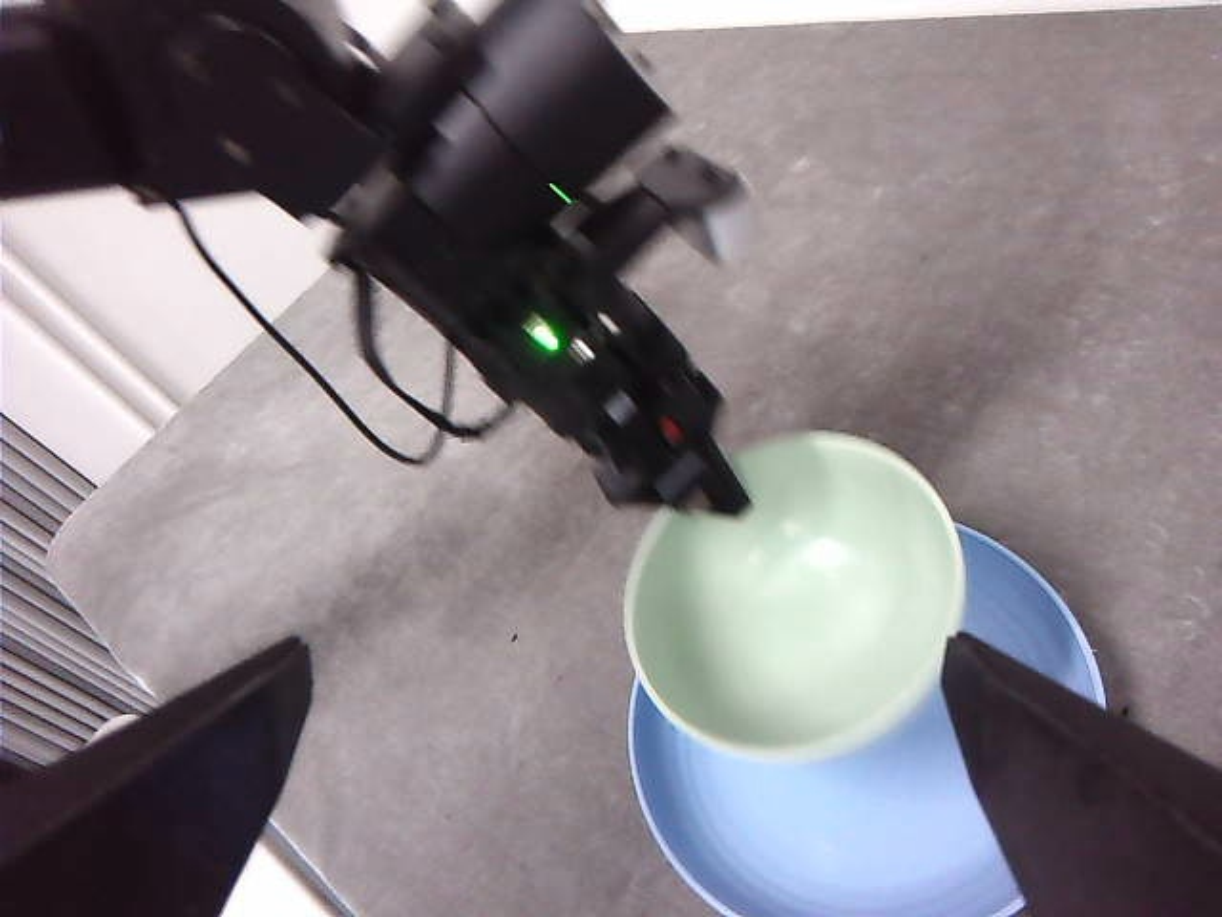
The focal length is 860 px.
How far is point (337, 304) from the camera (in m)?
0.81
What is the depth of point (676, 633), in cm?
35.6
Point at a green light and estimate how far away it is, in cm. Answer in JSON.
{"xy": [541, 333], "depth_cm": 28.7}
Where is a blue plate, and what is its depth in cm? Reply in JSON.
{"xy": [875, 831], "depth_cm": 35.5}
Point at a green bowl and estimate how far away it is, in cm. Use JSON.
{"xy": [787, 625], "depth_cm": 35.9}
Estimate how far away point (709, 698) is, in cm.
34.3
